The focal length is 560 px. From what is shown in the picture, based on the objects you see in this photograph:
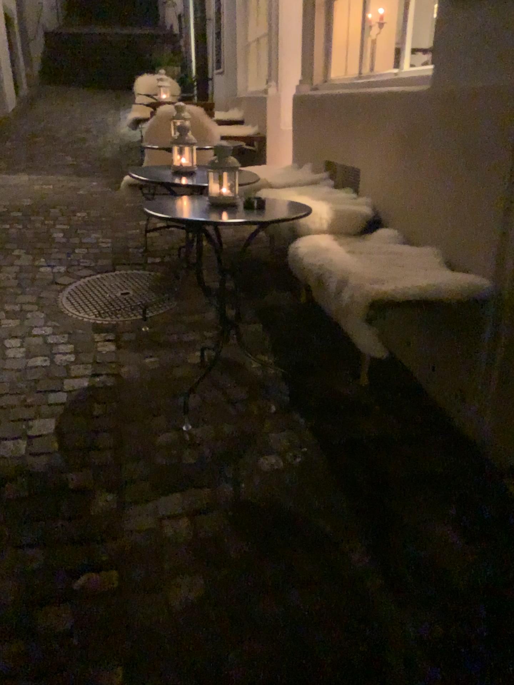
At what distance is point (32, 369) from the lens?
2.44m

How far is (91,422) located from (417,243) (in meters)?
1.41

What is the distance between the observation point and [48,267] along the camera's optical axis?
11.5 feet

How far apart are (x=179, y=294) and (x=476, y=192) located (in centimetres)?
185

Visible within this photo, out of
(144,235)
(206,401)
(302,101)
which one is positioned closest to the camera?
(206,401)

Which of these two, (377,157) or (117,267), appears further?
(117,267)

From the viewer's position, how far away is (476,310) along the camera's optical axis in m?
1.86

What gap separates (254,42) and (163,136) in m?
1.65

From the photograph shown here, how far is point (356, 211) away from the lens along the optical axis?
8.19 ft

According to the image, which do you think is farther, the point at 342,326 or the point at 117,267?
the point at 117,267

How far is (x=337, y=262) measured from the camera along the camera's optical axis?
2072 mm

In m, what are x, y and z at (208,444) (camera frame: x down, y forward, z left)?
(0.39, 2.00, 0.17)

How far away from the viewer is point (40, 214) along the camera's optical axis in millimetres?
4336

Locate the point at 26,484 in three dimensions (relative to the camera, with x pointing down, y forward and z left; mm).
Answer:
(478, 1805, 734)

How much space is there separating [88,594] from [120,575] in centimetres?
10

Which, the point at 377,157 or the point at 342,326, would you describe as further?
the point at 377,157

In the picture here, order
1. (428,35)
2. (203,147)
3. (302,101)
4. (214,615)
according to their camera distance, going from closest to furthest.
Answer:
(214,615) → (428,35) → (203,147) → (302,101)

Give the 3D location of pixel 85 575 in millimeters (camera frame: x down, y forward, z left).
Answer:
(641, 1502, 454)

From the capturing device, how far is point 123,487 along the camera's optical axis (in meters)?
1.82

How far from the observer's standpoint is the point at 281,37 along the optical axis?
410 centimetres

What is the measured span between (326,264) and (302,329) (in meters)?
0.72

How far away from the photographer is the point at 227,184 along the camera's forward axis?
78.3 inches

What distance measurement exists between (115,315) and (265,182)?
115cm
